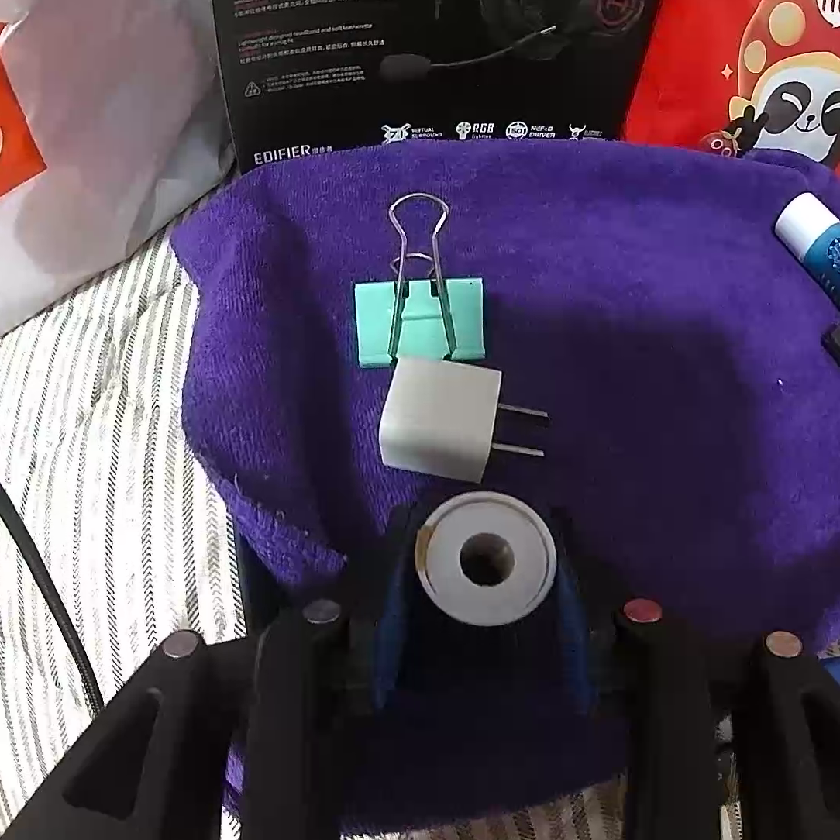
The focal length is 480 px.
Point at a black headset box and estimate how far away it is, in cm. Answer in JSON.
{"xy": [427, 2], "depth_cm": 14.9}
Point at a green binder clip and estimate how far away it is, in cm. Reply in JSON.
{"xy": [421, 320], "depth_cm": 14.8}
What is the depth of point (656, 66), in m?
0.191
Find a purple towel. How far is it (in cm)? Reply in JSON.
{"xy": [644, 343], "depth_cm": 17.1}
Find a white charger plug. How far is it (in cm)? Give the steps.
Position in the image: (438, 421)
Edges: (454, 479), (474, 365)
Size in pixels = √((474 − 454)² + (479 − 365)²) = 116 px
True size ≈ 3.1 cm
Depth = focal length × true size ÷ size in pixels = 480 × 3.1 ÷ 116 = 12.8 cm
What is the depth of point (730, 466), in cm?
14.8
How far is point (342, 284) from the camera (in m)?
0.165
